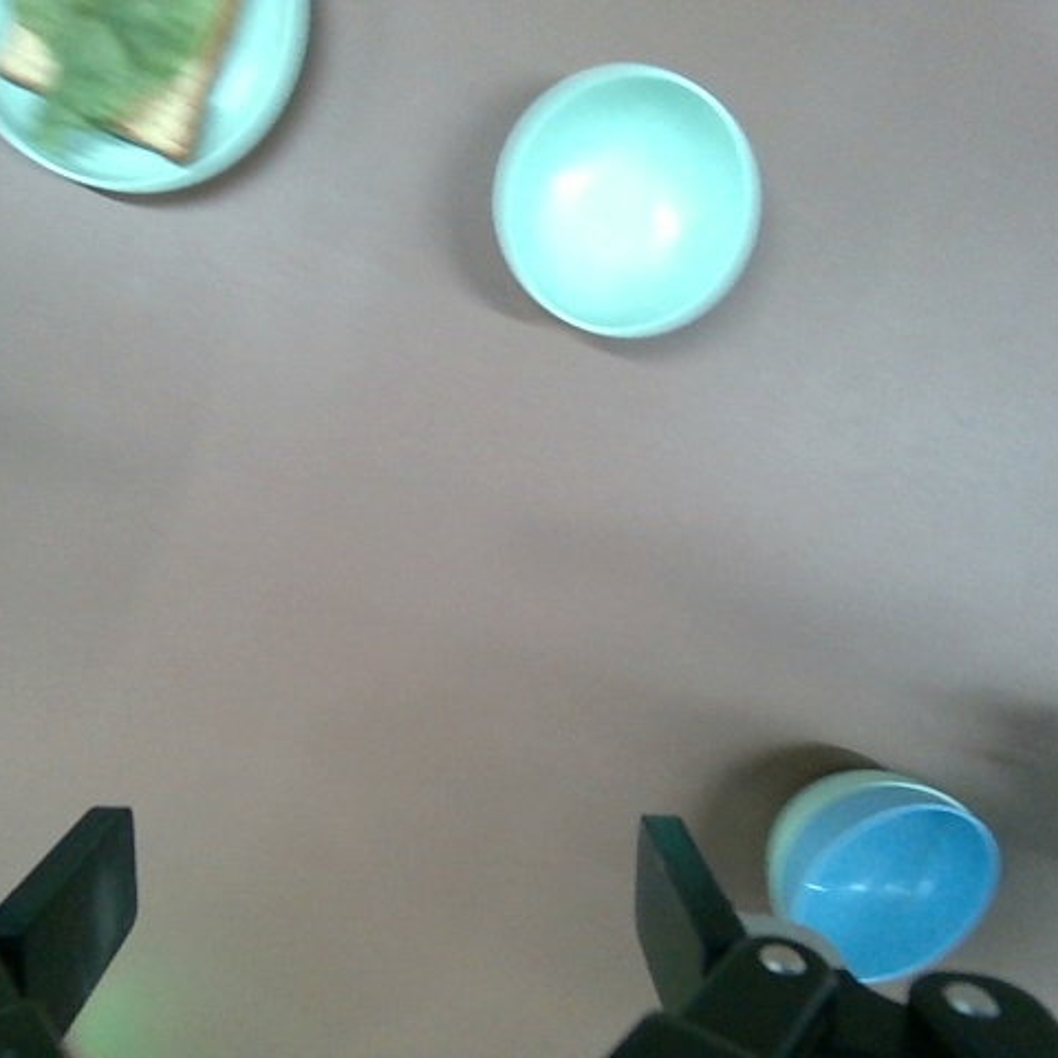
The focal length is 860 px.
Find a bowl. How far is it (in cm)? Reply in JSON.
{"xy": [627, 188], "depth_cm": 48.5}
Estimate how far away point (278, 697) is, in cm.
57.0
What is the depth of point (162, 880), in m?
0.602
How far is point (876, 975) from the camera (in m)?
0.533
